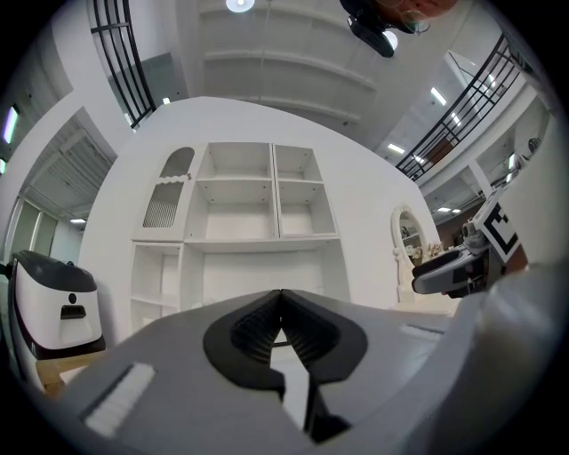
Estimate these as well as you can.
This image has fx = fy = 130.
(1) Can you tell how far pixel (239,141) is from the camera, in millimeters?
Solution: 737 mm.
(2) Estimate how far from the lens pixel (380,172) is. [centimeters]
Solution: 133.2 cm.
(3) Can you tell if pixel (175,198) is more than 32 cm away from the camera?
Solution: Yes.
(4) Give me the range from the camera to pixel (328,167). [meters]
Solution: 1.133 m.
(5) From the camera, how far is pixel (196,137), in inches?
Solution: 40.4 in.
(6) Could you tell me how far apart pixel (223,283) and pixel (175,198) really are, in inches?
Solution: 19.6 in.
